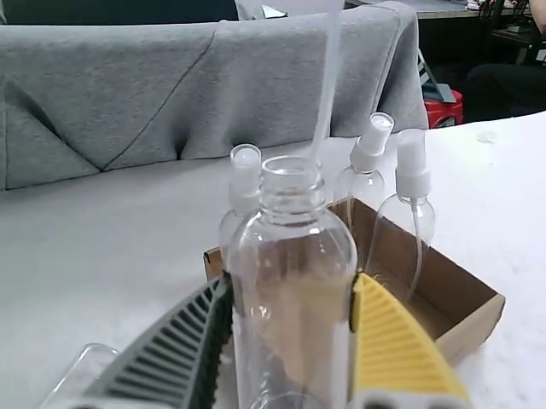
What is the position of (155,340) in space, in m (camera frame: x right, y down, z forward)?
(-0.027, 0.031, 0.089)

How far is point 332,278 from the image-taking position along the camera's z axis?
0.399ft

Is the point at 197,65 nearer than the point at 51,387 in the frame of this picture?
No

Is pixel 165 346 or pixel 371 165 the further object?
pixel 371 165

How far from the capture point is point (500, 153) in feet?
1.73

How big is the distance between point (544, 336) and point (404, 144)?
19.2 cm

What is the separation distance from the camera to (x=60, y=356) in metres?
0.28

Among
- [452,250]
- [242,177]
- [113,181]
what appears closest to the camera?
[242,177]

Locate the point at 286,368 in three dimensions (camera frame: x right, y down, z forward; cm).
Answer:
(0.4, 5.7, 13.4)

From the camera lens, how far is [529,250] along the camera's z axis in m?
0.37

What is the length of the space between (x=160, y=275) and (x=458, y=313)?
24.9 cm

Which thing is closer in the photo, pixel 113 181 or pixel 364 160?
pixel 364 160

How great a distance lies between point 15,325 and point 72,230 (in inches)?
4.64

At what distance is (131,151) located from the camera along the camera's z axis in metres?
0.43

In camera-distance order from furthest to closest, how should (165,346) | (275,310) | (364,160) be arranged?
1. (364,160)
2. (275,310)
3. (165,346)

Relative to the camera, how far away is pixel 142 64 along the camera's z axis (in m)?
0.32

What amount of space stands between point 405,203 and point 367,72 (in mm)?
245

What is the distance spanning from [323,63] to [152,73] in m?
0.18

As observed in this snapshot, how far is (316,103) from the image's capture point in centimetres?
45.8

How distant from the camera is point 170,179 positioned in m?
0.47

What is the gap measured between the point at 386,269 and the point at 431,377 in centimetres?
25.4

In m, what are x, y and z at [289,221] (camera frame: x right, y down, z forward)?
(0.005, 0.005, 0.125)

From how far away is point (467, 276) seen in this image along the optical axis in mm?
274
